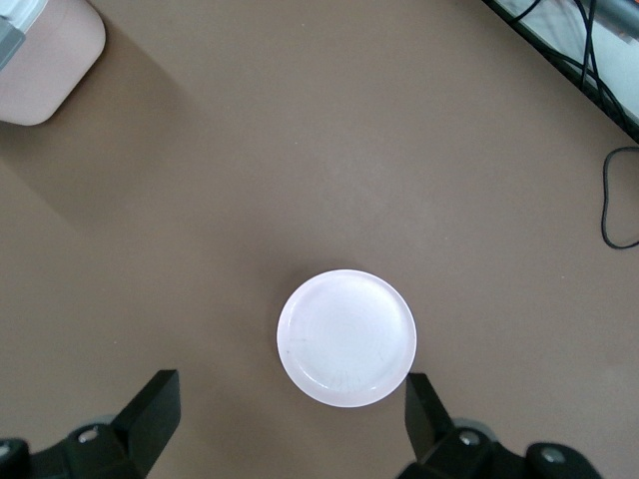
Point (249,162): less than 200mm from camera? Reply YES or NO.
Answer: NO
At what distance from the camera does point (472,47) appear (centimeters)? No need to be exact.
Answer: 50cm
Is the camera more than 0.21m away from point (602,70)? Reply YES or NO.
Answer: YES
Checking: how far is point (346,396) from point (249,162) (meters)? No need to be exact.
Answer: 0.35m
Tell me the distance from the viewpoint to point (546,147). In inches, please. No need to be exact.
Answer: 20in
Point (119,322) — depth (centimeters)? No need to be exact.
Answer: 55cm
